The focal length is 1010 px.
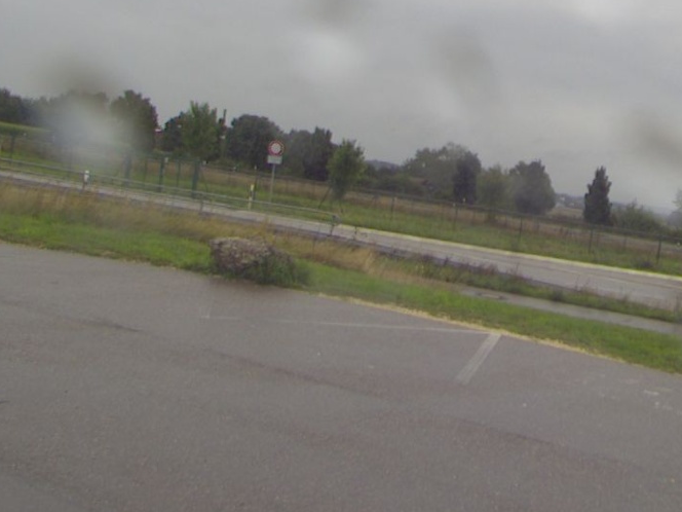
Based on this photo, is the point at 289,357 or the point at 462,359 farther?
the point at 462,359

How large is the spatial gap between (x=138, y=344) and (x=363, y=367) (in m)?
1.77

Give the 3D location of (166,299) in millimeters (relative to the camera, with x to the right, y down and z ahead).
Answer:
(-1737, 417, 10815)

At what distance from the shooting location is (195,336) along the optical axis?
8.94 metres

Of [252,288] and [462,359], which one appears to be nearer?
[462,359]

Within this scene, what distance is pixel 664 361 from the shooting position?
10.1 metres

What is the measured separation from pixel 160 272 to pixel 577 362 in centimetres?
560

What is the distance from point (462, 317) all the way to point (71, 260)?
488cm

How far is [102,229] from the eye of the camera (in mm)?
16267

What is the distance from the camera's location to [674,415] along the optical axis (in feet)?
25.6

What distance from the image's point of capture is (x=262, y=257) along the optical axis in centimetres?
1277

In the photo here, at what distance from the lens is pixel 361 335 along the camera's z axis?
32.7 ft

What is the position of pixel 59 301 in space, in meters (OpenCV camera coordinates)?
(-2.59, 0.40, 10.08)

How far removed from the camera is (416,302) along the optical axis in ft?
41.4

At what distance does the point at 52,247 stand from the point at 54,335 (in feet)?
19.6

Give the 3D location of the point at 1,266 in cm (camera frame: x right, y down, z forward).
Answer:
(-369, 10, 1197)

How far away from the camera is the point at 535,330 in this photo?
1143 cm

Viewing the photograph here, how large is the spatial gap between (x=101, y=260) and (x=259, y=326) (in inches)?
161

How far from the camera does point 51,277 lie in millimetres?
11486

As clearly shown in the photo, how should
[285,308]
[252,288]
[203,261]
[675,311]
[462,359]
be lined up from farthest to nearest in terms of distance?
[675,311], [203,261], [252,288], [285,308], [462,359]

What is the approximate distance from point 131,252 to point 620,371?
24.3 feet

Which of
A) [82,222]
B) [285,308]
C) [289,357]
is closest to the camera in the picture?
[289,357]

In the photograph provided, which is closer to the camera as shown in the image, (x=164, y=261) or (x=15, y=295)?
(x=15, y=295)
